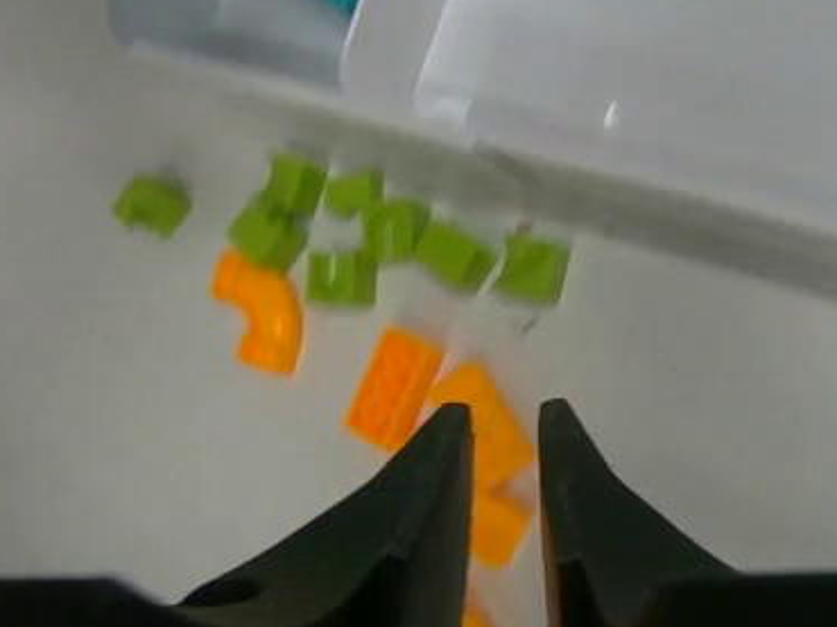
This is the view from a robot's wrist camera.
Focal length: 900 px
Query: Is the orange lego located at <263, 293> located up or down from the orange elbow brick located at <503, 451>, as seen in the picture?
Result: up
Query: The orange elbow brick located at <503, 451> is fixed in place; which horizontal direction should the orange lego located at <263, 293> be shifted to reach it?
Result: right
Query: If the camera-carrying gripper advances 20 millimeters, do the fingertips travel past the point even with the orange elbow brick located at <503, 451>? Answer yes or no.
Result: no
